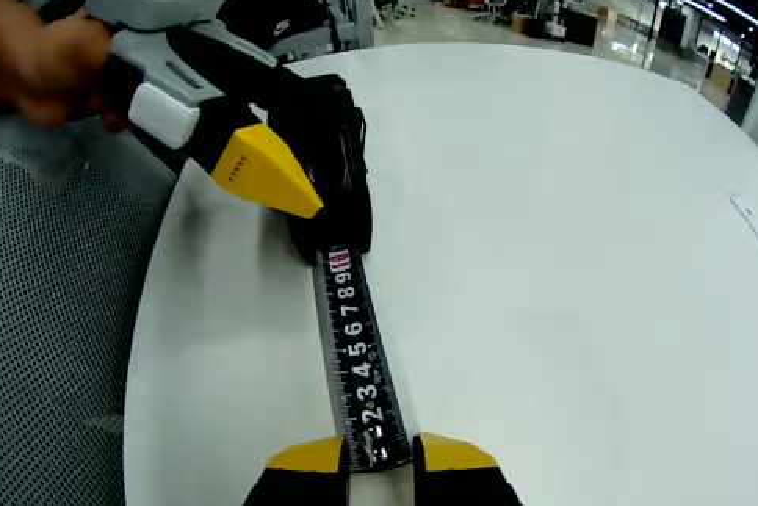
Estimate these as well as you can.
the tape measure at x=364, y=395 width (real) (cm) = 2.4
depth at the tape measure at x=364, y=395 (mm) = 127
